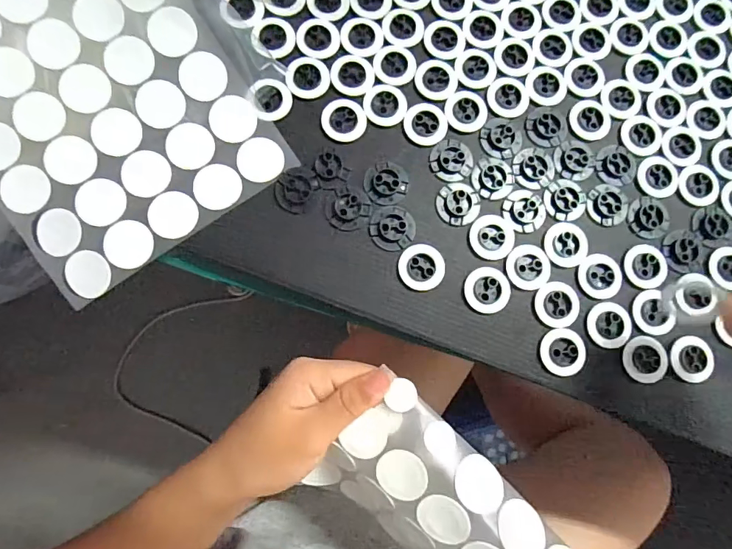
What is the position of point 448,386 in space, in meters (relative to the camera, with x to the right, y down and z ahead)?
(0.092, 0.126, 0.498)

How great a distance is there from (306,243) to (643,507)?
0.56 m

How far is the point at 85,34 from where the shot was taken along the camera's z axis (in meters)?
0.26

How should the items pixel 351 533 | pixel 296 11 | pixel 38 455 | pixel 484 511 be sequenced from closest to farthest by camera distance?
pixel 484 511, pixel 296 11, pixel 351 533, pixel 38 455

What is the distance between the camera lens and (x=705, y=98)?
308 millimetres

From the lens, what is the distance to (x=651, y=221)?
0.955 ft

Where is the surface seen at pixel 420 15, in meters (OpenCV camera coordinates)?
(0.036, -0.172, 0.296)

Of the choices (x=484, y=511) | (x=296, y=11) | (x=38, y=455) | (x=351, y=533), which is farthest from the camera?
(x=38, y=455)

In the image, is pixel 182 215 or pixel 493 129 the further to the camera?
pixel 493 129

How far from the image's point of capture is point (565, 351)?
0.27 m

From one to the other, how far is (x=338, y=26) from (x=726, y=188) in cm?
28.1

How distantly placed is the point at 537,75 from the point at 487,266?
0.445 ft

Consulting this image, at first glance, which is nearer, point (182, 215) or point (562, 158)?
point (182, 215)

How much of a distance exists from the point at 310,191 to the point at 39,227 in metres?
0.16

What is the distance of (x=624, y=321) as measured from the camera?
0.914 feet

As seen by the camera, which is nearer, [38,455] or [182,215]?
[182,215]

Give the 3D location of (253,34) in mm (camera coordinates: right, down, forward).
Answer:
(-70, -149, 278)

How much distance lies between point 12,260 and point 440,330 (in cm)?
26.2

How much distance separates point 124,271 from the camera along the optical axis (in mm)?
264

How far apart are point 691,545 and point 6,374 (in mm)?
1253

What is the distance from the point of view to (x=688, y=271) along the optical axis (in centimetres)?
28.9

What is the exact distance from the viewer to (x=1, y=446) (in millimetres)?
939

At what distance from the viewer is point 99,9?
0.26m
